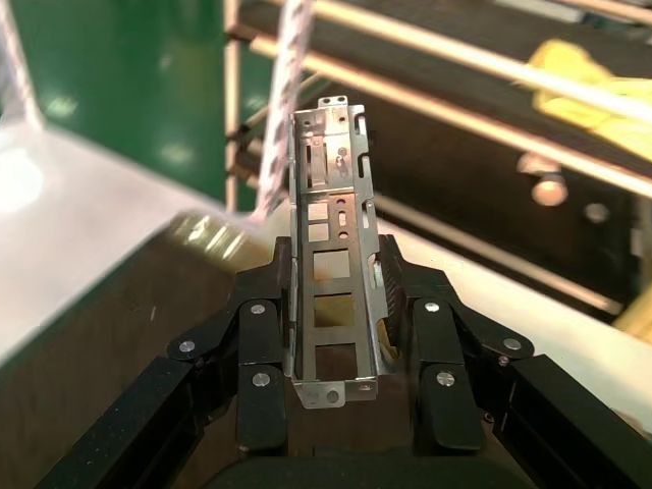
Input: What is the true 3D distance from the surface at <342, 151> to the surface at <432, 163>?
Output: 1206 mm.
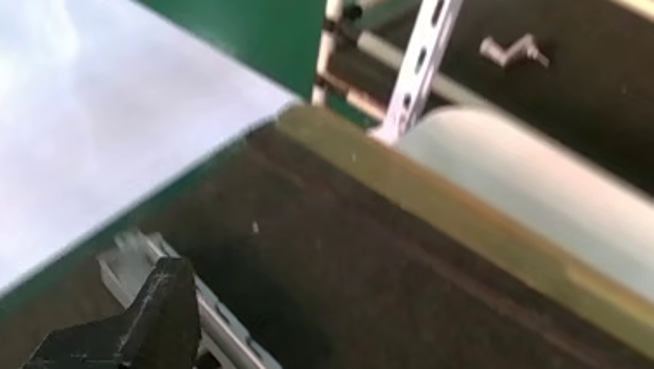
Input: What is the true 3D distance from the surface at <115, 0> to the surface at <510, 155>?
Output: 447 mm.
